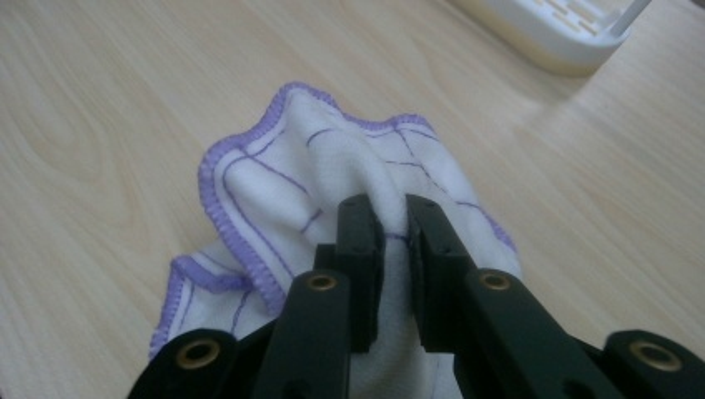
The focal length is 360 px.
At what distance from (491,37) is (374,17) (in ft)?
0.265

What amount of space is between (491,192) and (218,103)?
6.06 inches

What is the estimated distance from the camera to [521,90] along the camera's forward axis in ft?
0.743

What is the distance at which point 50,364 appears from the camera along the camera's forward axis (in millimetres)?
135

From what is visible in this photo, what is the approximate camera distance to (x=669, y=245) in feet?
0.614

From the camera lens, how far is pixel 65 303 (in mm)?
145

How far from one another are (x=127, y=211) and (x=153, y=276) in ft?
0.114

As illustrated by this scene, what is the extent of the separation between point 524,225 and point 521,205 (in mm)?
11

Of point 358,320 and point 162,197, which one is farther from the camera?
point 162,197

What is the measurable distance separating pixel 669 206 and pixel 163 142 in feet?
0.897

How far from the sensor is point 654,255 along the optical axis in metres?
0.184

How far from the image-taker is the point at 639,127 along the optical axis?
0.224m

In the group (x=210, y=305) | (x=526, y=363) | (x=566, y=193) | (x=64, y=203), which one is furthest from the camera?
(x=566, y=193)

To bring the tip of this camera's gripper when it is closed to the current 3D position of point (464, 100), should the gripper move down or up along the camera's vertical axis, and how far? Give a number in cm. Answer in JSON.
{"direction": "up", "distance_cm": 6.6}

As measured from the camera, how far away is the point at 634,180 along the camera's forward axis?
0.204m

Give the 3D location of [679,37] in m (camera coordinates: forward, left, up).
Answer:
(0.271, -0.246, 0.122)

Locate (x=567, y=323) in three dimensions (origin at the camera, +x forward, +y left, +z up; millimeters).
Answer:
(162, -97, -56)

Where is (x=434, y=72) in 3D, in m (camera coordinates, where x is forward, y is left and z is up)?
(0.225, -0.052, 0.079)

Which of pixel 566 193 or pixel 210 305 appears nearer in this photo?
pixel 210 305

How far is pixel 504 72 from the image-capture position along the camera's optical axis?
0.232 metres

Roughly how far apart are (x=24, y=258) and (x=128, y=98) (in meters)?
0.091

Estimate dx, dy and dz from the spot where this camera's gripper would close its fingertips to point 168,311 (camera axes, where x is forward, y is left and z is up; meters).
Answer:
(0.021, 0.077, -0.035)

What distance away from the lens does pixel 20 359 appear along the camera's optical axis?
0.135 metres

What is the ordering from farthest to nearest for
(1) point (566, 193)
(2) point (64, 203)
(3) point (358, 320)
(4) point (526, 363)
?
(1) point (566, 193) > (2) point (64, 203) > (3) point (358, 320) > (4) point (526, 363)

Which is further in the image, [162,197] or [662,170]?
[662,170]

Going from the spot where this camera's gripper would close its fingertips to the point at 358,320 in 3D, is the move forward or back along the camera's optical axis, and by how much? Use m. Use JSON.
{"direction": "back", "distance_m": 0.038}

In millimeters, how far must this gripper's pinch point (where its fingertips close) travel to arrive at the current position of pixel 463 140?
113
